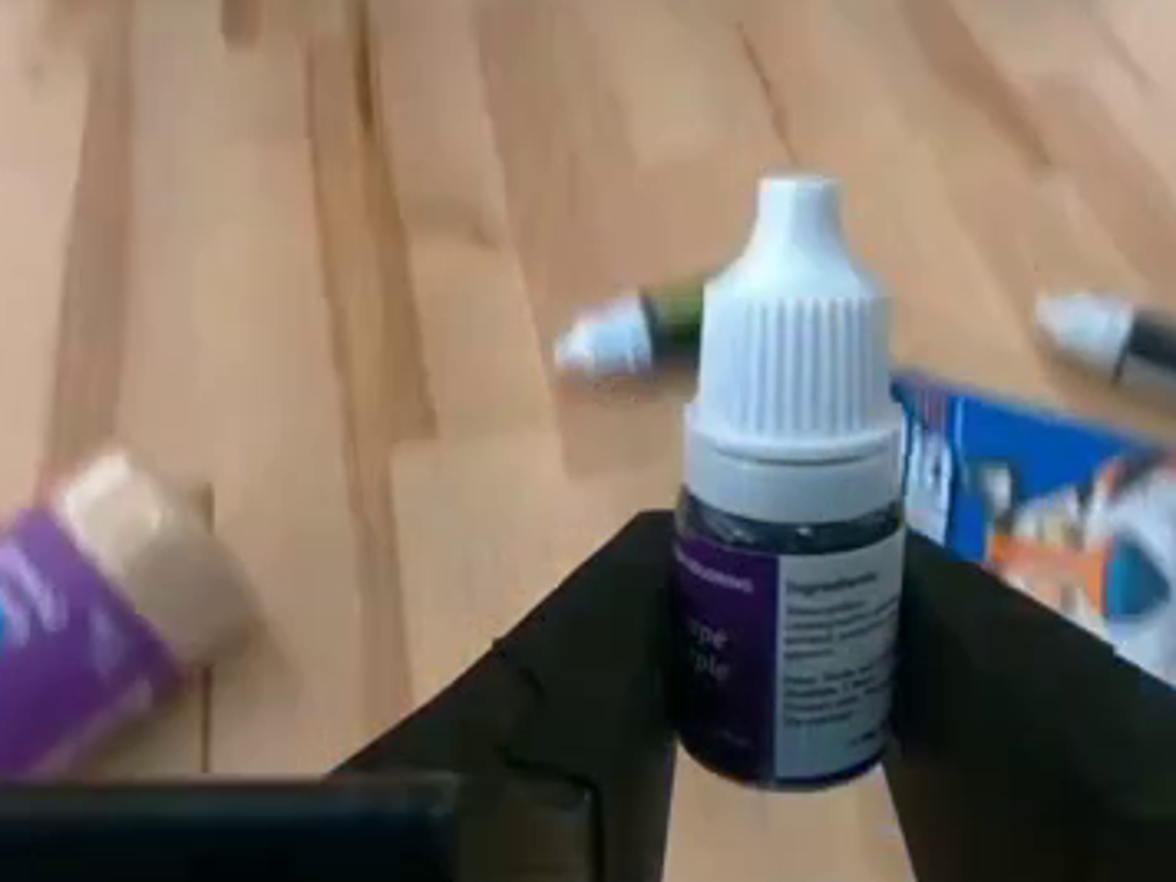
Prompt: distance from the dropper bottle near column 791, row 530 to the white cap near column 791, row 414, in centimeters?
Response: 0.9cm.

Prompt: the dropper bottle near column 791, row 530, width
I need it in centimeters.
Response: 1.7cm.

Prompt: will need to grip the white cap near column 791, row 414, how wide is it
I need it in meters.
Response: 0.014m.

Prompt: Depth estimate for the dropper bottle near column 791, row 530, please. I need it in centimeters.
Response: 8.1cm.

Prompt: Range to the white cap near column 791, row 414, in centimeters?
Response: 7.9cm.

